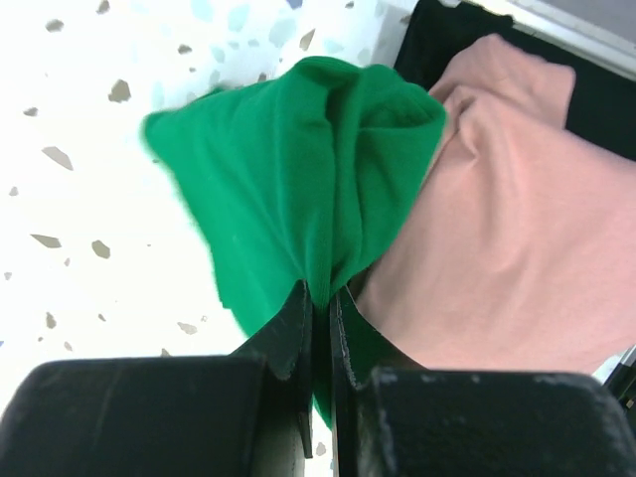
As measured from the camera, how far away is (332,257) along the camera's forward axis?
0.128m

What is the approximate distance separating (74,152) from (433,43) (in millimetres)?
278

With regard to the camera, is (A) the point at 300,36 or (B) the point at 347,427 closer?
(B) the point at 347,427

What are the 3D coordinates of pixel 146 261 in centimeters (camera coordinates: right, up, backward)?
(-15.5, -1.5, -33.6)

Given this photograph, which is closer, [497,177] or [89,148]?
[497,177]

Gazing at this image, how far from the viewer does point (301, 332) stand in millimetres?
94

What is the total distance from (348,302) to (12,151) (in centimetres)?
32.5

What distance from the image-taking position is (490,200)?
0.240 metres

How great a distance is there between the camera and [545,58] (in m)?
0.245

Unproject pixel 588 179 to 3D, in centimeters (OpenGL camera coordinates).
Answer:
(16.4, 4.1, -24.1)

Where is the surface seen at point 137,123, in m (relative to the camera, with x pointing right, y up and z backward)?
(-0.145, 0.093, -0.298)

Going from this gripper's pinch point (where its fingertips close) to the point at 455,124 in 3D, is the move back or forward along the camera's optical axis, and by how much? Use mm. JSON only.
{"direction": "forward", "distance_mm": 77}

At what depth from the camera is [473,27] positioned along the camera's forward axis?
0.790ft

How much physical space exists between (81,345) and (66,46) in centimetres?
25.5

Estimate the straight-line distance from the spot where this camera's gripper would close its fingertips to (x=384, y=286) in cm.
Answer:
11.6

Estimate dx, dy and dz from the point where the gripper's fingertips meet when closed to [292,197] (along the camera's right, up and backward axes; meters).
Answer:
(-0.009, 0.033, 0.025)

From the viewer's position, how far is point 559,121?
24.3cm

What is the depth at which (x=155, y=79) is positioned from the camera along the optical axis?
0.944ft

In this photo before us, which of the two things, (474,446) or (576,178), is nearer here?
(474,446)

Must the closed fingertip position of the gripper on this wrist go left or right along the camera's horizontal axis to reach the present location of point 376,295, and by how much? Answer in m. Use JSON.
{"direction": "right", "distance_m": 0.035}

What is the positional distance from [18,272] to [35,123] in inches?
5.19

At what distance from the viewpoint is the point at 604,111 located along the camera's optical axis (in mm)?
254

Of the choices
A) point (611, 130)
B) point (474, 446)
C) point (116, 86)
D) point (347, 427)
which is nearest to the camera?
point (474, 446)

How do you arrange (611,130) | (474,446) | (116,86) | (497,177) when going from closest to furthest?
(474,446)
(497,177)
(611,130)
(116,86)

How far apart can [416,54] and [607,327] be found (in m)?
0.240

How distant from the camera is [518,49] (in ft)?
0.792

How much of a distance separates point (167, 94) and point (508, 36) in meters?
0.240
